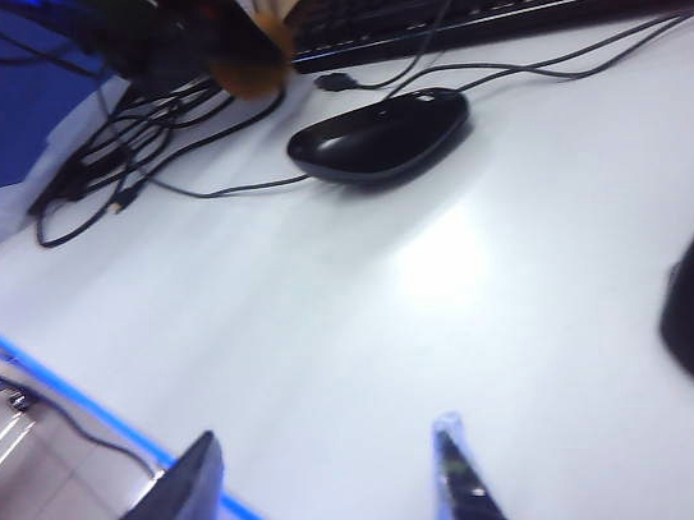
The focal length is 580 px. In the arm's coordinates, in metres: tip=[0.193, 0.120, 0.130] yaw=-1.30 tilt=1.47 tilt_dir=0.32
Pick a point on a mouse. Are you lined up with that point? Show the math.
Mouse: pixel (375, 142)
Going straight down, the gripper lands: below the image
Offset right in the image ~ -0.031 m
Offset up in the image ~ 0.226 m
Image right, in the arm's axes = (cos(yaw), sin(yaw)) = (cos(-1.30), sin(-1.30)) = (0.267, -0.964)
Image up, in the arm's axes = (-sin(yaw), cos(yaw)) = (0.964, 0.267)
Move = offset right * image right + offset up * image up = -0.031 * (0.267, -0.964) + 0.226 * (0.964, 0.267) = (0.210, 0.090) m
New position = tip + move = (0.193, 0.120) + (0.210, 0.090) = (0.403, 0.210) m
Length of the move = sqrt(0.210**2 + 0.090**2) = 0.228 m
Lined up (within 0.02 m)? 0.228 >= 0.02, so no
